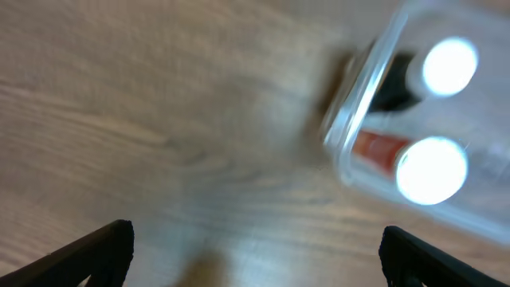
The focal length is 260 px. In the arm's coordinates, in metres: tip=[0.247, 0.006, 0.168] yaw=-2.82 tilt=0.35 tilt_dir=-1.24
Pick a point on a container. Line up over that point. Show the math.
Container: at (394, 103)
Going straight down, the gripper lands at: (255, 159)
Error right in the image: about 0.104 m
Error up in the image: about 0.056 m
Image right, in the arm's axes = (cos(yaw), sin(yaw)) = (cos(-2.82), sin(-2.82)) = (-0.949, -0.316)
Image up, in the arm's axes = (-sin(yaw), cos(yaw)) = (0.316, -0.949)
Move = error right * image right + error up * image up = 0.104 * (-0.949, -0.316) + 0.056 * (0.316, -0.949) = (-0.081, -0.086) m
Target = tip + move = (0.247, 0.006) + (-0.081, -0.086) = (0.166, -0.080) m
Length of the move = sqrt((-0.081)^2 + (-0.086)^2) = 0.118 m
Lined up before moving (within 0.02 m)? 0.118 >= 0.02, so no
